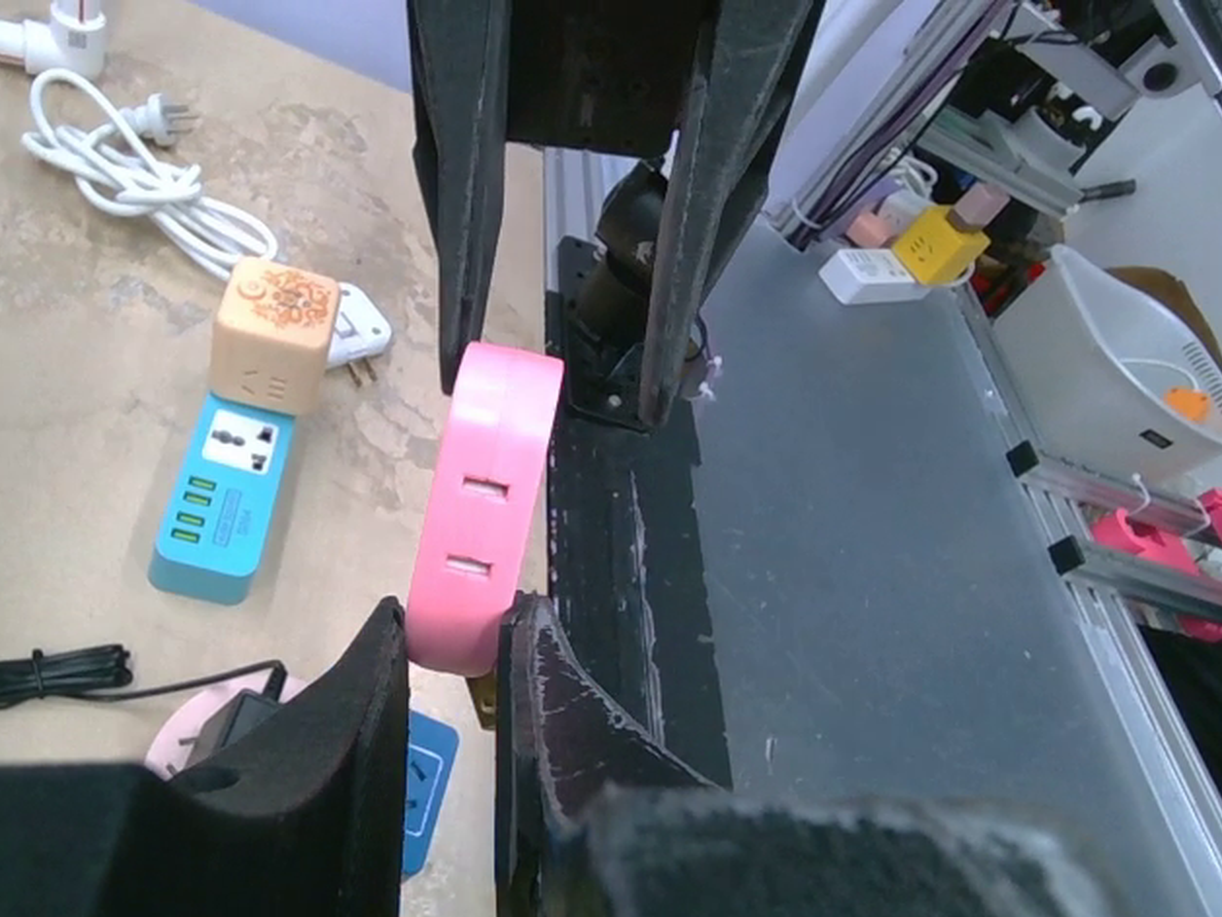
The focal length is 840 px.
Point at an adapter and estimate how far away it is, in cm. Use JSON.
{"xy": [224, 497], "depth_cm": 41.8}
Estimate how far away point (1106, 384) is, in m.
1.044
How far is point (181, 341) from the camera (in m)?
0.499
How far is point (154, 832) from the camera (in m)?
0.036
